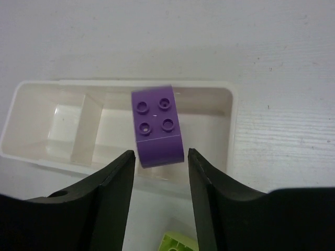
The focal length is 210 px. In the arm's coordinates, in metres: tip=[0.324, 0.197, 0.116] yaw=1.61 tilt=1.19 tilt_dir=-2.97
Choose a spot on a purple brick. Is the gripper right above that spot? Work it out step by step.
Purple brick: at (157, 126)
Where the gripper would land: (161, 153)
Error right in the image ≈ 0.002 m
Error up in the image ≈ 0.017 m
Image right, in the arm's axes = (cos(yaw), sin(yaw)) = (cos(1.61), sin(1.61)) = (-0.039, 0.999)
Image up, in the arm's axes = (-sin(yaw), cos(yaw)) = (-0.999, -0.039)
Move = error right * image right + error up * image up = 0.002 * (-0.039, 0.999) + 0.017 * (-0.999, -0.039) = (-0.017, 0.001) m
New position = tip + move = (0.324, 0.197) + (-0.017, 0.001) = (0.307, 0.198) m
Length of the move = sqrt((-0.017)^2 + 0.001^2) = 0.017 m
Lined up (within 0.02 m)? 0.017 < 0.02, so yes
